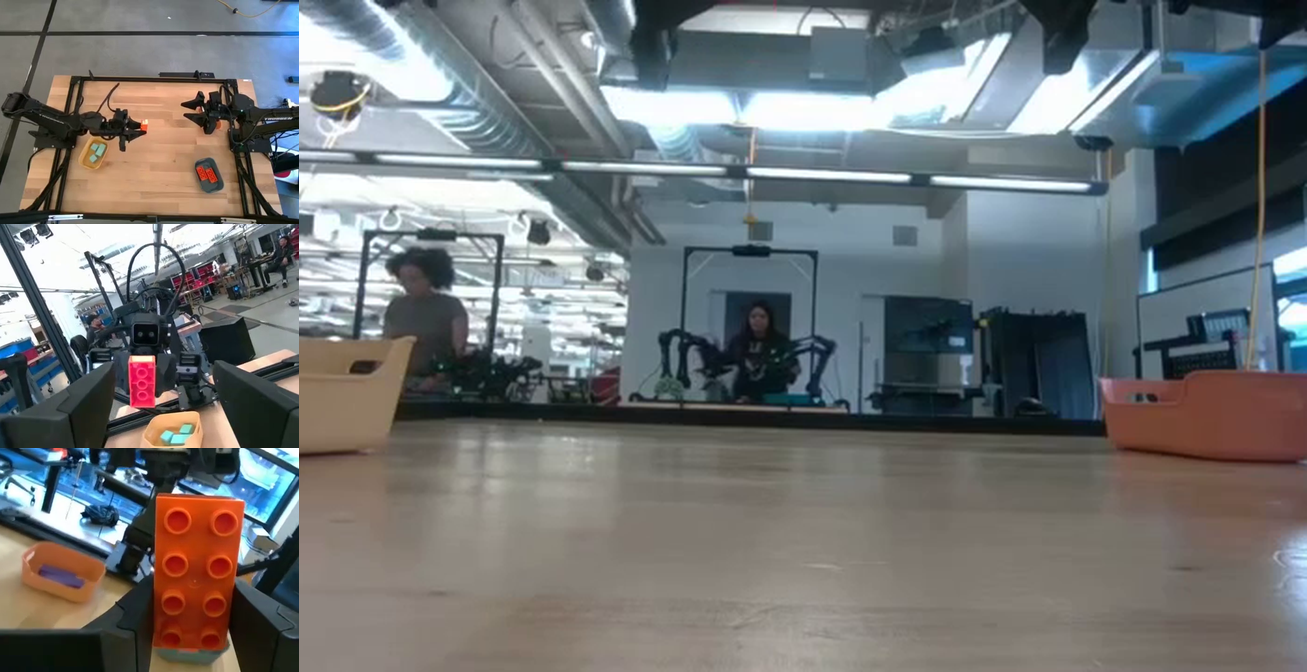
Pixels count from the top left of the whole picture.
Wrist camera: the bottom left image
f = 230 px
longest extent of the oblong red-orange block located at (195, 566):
6 cm
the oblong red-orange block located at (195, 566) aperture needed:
3 cm
